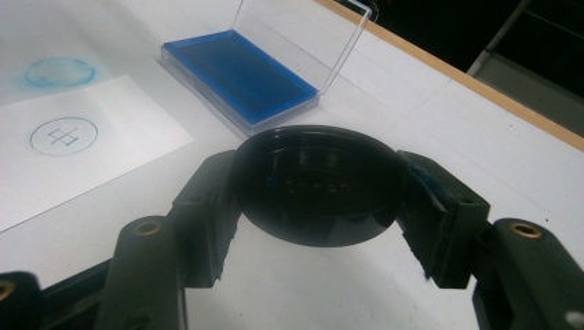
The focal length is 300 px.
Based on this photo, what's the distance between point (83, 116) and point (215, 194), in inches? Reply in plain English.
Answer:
8.2 inches
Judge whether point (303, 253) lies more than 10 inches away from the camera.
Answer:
no
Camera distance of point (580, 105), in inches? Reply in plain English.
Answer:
Somewhere near 52.1 inches.
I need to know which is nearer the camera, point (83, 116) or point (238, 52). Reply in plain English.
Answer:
Point (83, 116) is nearer.
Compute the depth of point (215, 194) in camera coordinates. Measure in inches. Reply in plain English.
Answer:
2.9 inches from the camera.
